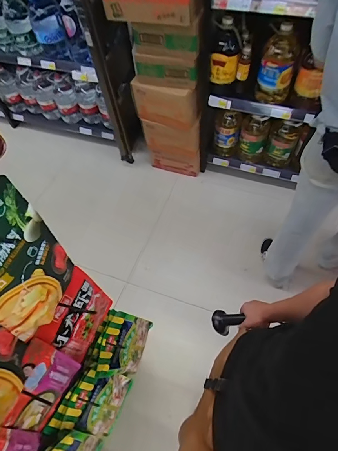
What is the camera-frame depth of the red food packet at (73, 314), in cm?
72.3
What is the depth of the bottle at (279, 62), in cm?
125.0
